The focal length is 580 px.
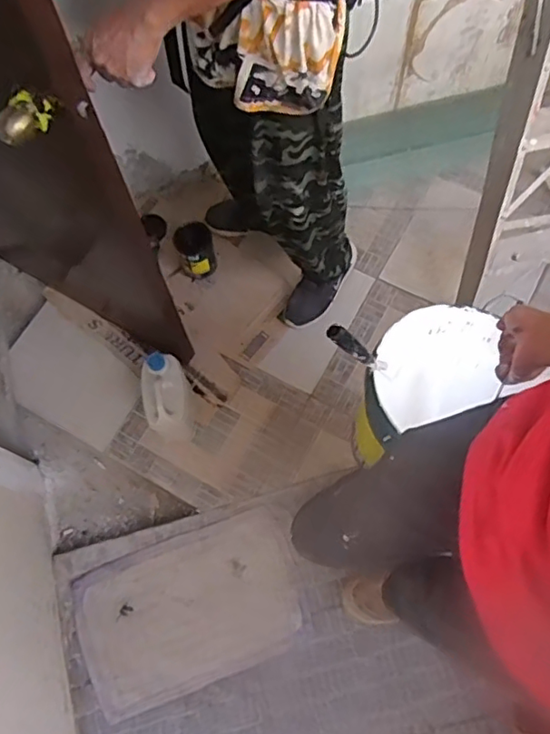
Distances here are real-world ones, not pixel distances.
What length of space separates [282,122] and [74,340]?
96.5 centimetres

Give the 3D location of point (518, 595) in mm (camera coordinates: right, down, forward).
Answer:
(210, 197, 499)

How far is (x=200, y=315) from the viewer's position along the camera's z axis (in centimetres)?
172.4

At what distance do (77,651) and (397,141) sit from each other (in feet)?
5.651

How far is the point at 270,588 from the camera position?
4.738ft

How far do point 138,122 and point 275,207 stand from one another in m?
0.700

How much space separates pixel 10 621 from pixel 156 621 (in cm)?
34.3

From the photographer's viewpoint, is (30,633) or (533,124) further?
(30,633)

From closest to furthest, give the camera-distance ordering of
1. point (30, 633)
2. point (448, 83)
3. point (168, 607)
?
point (30, 633) → point (168, 607) → point (448, 83)

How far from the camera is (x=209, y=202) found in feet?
6.168

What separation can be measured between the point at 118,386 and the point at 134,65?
3.302 feet

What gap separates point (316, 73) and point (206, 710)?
1.362 meters

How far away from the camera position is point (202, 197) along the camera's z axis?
187.0 centimetres

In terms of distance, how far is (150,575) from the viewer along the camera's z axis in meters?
1.446

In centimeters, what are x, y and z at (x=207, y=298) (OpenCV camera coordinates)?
(-20.4, -20.4, 174.3)

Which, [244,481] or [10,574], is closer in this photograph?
[10,574]

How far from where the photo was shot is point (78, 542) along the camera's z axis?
4.968 feet

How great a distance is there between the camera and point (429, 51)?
170.8cm

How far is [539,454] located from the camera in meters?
0.544

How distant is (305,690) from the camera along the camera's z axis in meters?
1.363

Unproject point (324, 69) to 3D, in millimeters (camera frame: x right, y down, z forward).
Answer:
(75, -456, 904)

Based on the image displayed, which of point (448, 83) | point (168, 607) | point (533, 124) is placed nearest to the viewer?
point (533, 124)

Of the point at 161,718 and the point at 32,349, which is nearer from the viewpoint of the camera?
the point at 161,718
